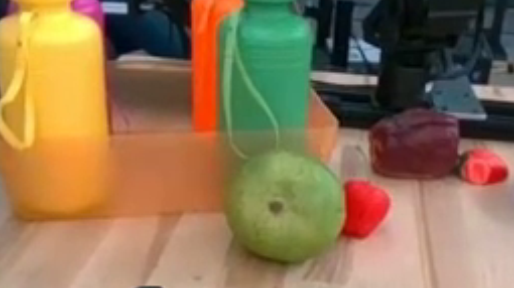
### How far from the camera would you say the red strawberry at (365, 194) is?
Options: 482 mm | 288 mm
482 mm

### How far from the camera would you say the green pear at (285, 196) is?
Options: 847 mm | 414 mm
414 mm

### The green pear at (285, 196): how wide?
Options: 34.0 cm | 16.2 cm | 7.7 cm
7.7 cm

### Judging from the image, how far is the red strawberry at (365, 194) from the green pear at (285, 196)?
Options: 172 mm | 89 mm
89 mm

